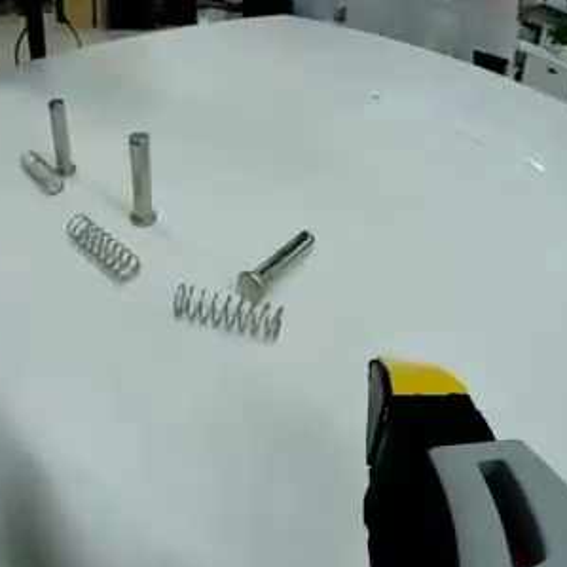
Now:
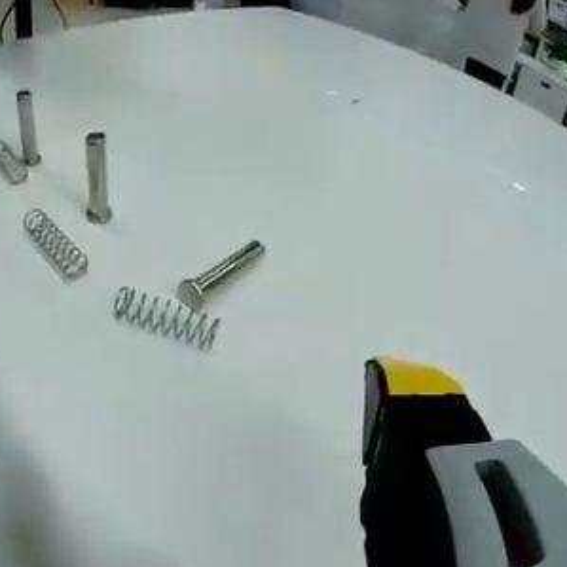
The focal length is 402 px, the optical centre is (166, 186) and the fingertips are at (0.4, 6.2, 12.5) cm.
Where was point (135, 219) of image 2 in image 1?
[179, 219]
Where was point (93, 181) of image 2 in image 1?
[137, 184]
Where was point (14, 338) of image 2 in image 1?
[64, 343]
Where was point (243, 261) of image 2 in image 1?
[296, 251]
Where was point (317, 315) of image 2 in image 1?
[373, 299]
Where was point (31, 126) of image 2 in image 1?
[65, 135]
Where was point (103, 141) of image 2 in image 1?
[146, 141]
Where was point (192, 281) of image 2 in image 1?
[250, 273]
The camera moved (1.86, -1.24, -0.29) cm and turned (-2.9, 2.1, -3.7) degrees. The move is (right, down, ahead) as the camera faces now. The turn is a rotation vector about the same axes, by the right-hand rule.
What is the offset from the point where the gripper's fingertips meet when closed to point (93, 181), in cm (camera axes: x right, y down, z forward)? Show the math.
Same point in image 1: (137, 184)
Lens distortion: small
Without the rotation = (137, 184) rotated by (2.9, -2.1, 3.7) degrees = (123, 161)
Shift in x = 123 - 93 = 30 px
Pixels from centre = 123 - 166 = -43 px
Depth = (focal length * move right - pixels from centre * move ahead) / shift = (402 * 1.86 - (-43) * (-0.29)) / 30 = (747.72 - 12.47) / 30 = 735.25 / 30 = 24.5 cm
Right of the camera = (x - centre x) * depth / focal length = (93 - 166) * 24.5 / 402 = -4.4 cm
Down from the camera = (y - centre y) * depth / focal length = (181 - 186) * 24.5 / 402 = -0.3 cm
Offset = (right, down, depth) - fingertips = (-4.4, -0.3, 24.5) - (0.4, 6.2, 12.5) = (-4.8, -6.5, 12.0) cm
Between the fingers? no
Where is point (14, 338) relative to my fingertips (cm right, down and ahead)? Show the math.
Same point in image 1: (64, 343)
Lens distortion: too large to triangulate
Depth: about 17.6 cm
Right of the camera: about -7.4 cm
Down from the camera: about 7.4 cm
Offset = (right, down, depth) - fingertips = (-7.4, 7.4, 17.6) - (0.4, 6.2, 12.5) = (-7.8, 1.2, 5.1) cm
Between the fingers? no
